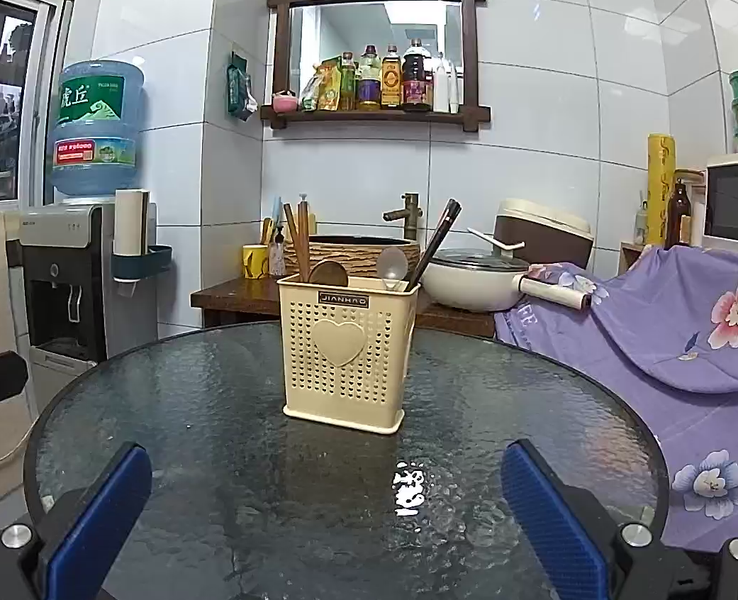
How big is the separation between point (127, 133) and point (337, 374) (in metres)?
1.005

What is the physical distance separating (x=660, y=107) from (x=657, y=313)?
0.880 meters

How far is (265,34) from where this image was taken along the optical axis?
1.380 m

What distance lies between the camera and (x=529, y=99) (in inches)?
51.50

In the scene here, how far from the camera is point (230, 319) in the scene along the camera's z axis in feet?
3.765

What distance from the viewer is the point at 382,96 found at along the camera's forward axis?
1.319m

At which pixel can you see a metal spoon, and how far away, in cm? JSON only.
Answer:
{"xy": [390, 267], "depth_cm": 48.6}

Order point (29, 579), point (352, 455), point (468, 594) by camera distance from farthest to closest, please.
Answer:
point (352, 455)
point (468, 594)
point (29, 579)

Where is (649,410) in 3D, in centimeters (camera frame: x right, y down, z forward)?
(53.4, 19.8, 68.1)

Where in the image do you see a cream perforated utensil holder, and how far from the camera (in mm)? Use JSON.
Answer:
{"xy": [344, 355], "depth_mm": 453}

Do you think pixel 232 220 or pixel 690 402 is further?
pixel 232 220

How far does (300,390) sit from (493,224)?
3.666ft

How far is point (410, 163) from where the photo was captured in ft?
4.678

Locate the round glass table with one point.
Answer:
(347,520)

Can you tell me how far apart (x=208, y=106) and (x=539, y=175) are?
3.513 feet

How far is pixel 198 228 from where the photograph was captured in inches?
45.78

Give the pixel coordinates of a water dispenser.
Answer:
(69, 285)

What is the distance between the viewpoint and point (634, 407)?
70.7 centimetres

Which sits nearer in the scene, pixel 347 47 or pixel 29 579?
pixel 29 579

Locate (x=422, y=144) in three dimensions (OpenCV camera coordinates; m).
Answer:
(0.189, -0.524, 1.406)

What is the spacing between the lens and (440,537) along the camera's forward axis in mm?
299
